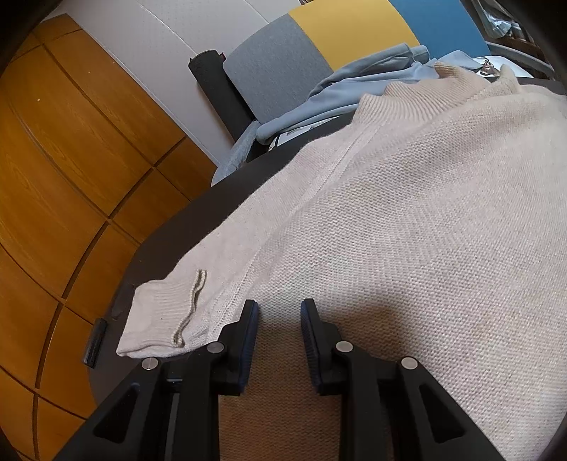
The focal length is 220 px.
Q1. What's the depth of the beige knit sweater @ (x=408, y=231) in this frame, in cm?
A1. approximately 11.4 centimetres

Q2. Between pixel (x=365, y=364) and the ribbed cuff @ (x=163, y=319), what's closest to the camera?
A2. pixel (x=365, y=364)

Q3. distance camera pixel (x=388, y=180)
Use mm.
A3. approximately 128 millimetres

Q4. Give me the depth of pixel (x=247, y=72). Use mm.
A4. approximately 678 millimetres

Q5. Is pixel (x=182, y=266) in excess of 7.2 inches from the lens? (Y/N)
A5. Y

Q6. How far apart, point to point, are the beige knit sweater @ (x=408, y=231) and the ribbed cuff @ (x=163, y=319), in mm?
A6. approximately 244 millimetres

